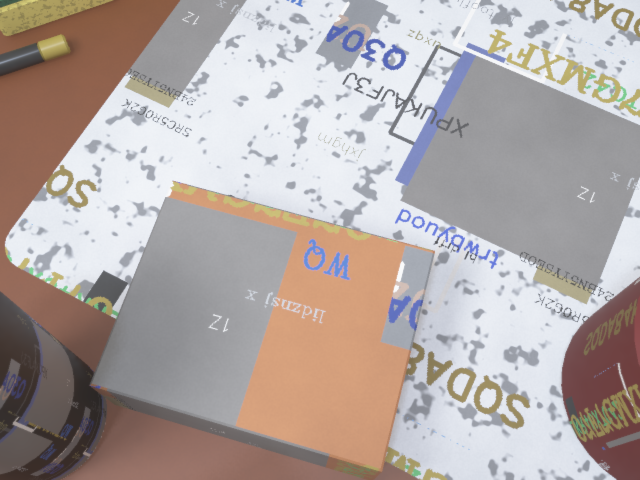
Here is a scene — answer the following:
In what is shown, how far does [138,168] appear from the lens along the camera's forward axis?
342 millimetres

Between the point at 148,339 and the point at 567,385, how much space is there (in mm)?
163

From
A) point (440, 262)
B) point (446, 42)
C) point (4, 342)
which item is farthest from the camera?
point (446, 42)

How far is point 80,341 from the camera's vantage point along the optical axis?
312 mm

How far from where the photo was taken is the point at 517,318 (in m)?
0.319

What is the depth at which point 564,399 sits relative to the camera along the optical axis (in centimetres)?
29.9

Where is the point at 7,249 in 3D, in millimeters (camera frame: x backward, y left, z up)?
(-326, 136, -4)

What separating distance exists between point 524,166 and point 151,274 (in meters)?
0.178

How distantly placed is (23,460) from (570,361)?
8.02 inches

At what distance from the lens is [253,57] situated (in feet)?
1.203

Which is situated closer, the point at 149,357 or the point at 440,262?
the point at 149,357

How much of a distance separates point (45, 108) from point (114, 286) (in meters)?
0.098

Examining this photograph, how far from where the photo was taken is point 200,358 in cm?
26.8

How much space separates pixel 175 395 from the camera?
0.263m

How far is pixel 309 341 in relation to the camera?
0.272 meters

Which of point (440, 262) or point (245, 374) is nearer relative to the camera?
point (245, 374)

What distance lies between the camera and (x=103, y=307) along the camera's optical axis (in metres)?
0.317

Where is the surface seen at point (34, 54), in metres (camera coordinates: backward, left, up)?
(-0.355, 0.136, 0.088)

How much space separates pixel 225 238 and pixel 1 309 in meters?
0.103

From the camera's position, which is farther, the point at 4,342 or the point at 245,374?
the point at 245,374

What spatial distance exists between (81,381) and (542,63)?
260 mm

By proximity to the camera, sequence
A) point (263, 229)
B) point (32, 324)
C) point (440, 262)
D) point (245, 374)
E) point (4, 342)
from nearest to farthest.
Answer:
1. point (4, 342)
2. point (32, 324)
3. point (245, 374)
4. point (263, 229)
5. point (440, 262)

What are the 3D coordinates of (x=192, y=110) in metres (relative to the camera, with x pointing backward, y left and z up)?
(-0.355, 0.061, 0.061)
